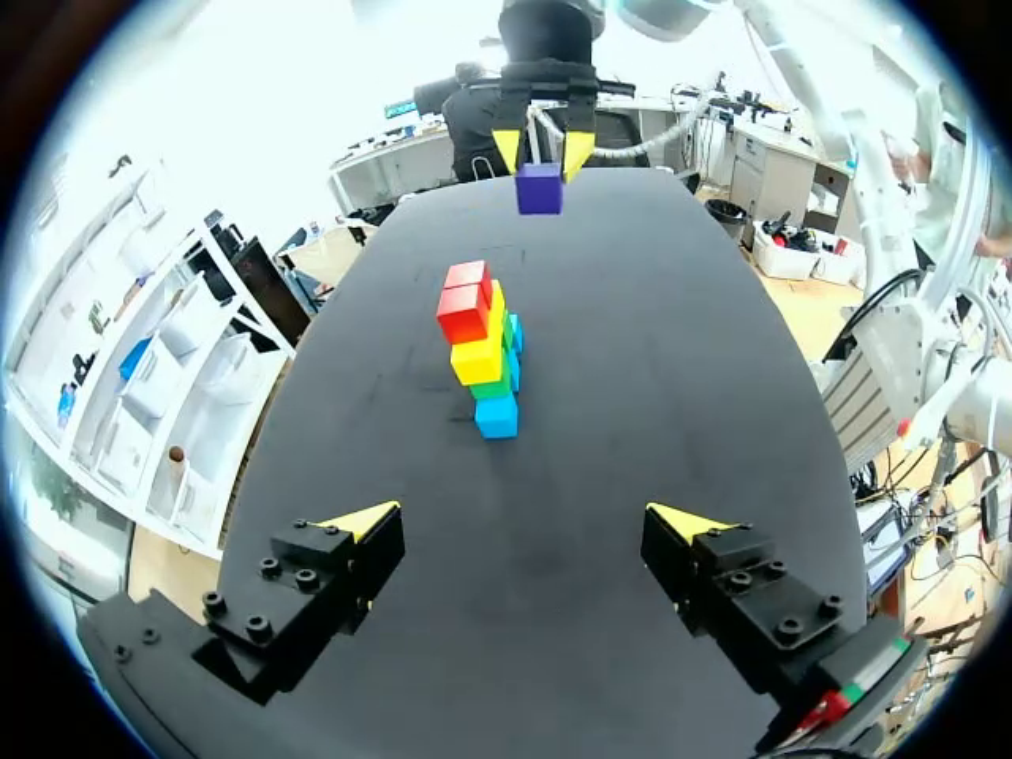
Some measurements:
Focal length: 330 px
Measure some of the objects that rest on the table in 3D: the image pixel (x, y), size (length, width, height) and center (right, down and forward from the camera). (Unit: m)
blue cube: [494, 418]; [0.033, 0.022, 0.032]; [-0.006, 0.035, 0.283] m

